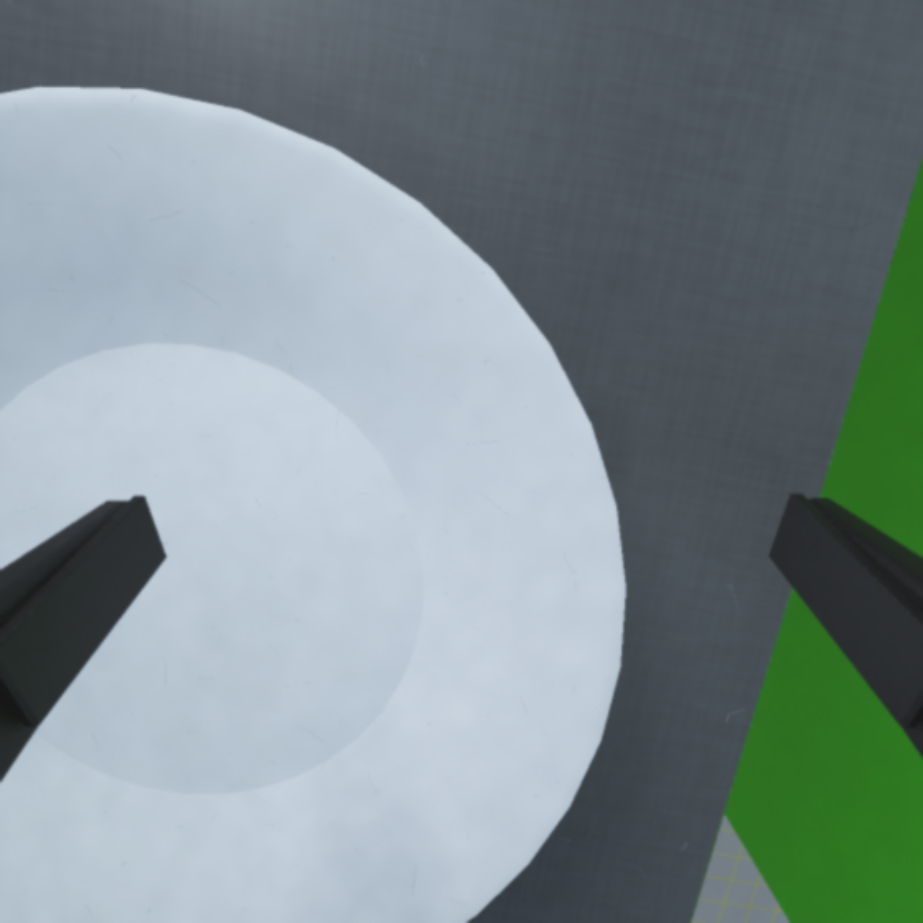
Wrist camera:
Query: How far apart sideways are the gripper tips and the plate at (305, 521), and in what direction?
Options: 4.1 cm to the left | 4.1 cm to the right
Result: 4.1 cm to the left
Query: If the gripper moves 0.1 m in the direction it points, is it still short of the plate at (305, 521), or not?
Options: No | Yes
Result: No
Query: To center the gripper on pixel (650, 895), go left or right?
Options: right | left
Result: right
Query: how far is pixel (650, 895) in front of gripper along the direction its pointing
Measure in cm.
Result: 0.6 cm
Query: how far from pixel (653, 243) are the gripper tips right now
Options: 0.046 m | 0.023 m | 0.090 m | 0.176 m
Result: 0.090 m
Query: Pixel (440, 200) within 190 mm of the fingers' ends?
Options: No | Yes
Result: Yes
